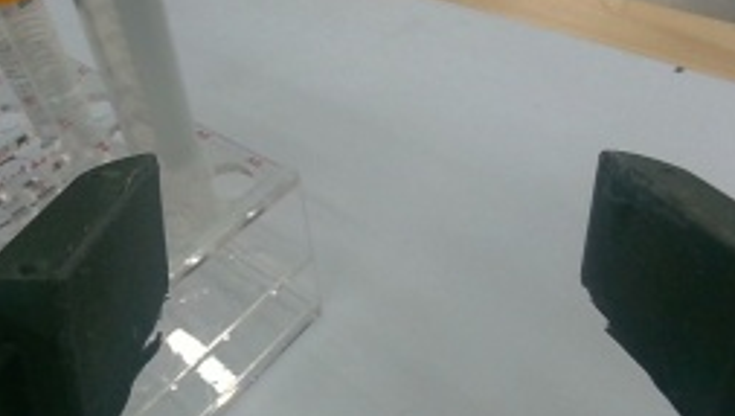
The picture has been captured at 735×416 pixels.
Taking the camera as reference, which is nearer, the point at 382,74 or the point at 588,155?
the point at 588,155

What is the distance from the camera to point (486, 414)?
0.689 feet

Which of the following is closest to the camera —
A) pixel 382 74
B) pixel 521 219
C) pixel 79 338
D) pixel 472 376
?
pixel 79 338

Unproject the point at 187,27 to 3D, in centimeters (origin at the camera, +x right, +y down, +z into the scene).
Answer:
(-11.7, -11.7, 40.1)

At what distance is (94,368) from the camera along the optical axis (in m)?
0.07

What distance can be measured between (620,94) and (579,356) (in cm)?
16.2

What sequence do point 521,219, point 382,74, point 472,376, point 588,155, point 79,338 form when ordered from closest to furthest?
point 79,338 < point 472,376 < point 521,219 < point 588,155 < point 382,74

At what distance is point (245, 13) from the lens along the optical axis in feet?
1.35

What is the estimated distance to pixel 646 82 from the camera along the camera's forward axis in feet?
1.10

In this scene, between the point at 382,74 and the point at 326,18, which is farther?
the point at 326,18

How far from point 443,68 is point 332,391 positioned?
0.20 m

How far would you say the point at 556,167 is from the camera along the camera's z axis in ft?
0.96

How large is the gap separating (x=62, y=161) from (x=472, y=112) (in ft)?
0.65

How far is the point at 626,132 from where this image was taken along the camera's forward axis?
0.31 metres

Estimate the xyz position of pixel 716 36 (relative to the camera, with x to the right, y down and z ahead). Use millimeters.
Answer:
(216, -107, 402)

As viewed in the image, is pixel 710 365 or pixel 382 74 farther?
pixel 382 74

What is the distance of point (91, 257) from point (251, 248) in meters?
0.19

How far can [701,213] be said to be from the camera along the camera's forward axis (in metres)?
0.08

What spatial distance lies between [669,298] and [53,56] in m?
0.22

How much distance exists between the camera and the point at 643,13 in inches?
16.76

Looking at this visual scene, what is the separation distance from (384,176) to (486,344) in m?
0.10

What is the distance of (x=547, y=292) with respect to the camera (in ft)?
0.80

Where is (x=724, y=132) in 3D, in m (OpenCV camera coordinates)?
(0.167, -0.036, 0.305)
